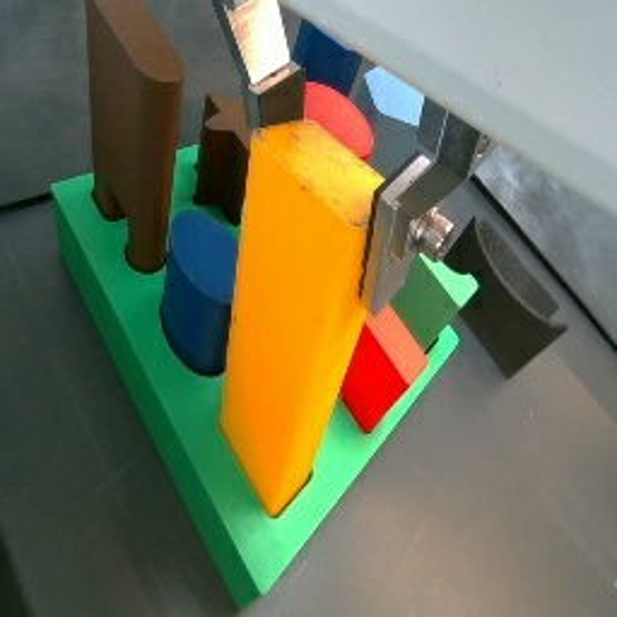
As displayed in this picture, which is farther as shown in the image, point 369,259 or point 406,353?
point 406,353

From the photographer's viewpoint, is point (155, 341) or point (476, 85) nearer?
point (476, 85)

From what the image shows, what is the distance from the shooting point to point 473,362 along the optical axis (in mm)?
400

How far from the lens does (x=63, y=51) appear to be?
0.290 m

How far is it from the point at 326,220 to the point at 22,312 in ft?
0.789

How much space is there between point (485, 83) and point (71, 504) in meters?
0.249

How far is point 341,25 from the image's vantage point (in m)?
0.081

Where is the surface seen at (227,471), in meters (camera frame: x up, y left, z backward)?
(-0.066, 0.040, -0.207)

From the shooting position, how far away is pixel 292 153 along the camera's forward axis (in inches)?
5.04

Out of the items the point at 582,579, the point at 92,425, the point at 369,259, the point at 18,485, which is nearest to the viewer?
the point at 369,259

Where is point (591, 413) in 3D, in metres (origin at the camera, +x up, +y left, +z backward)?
(-0.090, -0.340, -0.437)

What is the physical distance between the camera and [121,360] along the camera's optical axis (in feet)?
0.794

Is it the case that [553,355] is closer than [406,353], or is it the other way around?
[406,353]

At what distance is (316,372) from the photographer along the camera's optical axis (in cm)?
14.2

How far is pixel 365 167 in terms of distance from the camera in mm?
137

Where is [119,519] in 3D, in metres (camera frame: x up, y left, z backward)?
(-0.092, 0.107, -0.220)

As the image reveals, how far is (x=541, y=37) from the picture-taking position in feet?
0.198

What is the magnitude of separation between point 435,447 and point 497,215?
36.8 centimetres

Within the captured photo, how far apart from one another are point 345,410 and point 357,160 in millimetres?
146

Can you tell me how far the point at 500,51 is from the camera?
0.064m

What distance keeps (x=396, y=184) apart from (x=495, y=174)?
0.562m

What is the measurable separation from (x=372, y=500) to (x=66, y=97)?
0.335 meters

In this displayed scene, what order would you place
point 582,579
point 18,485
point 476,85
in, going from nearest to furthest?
point 476,85, point 18,485, point 582,579
